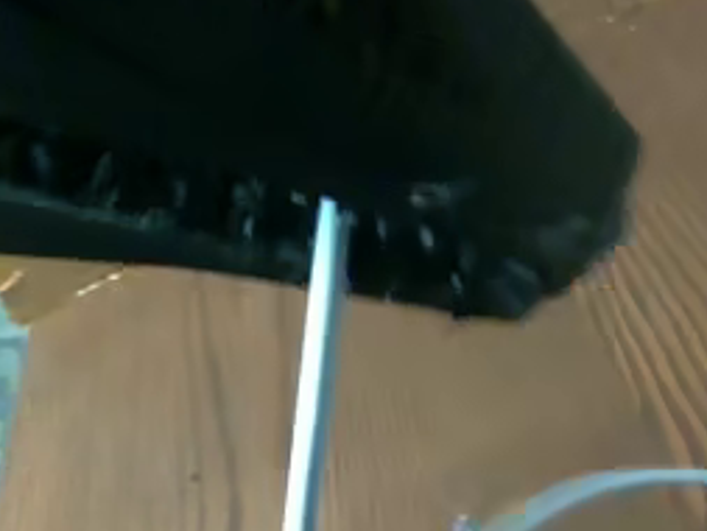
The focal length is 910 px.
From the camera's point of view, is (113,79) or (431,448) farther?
(431,448)

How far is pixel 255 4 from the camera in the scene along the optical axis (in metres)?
0.067

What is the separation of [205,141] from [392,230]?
0.019 metres

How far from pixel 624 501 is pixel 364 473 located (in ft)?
0.482

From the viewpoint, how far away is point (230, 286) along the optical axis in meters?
0.731

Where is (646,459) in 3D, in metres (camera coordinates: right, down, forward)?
(0.139, 0.094, 0.446)

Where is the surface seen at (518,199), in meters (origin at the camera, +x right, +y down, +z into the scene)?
(0.013, -0.005, 0.075)

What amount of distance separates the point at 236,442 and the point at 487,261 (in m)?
0.527

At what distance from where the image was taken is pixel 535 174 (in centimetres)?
7.6

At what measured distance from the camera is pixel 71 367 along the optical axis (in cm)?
75.2

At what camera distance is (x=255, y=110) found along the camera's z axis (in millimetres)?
67

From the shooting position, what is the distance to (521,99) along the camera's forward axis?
3.03 inches

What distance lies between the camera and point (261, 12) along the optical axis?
0.067m

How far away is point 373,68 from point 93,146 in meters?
0.024

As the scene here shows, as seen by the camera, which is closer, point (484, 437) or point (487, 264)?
point (487, 264)

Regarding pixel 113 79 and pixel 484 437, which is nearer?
pixel 113 79

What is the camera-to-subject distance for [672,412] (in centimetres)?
46.1

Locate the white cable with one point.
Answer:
(314, 403)
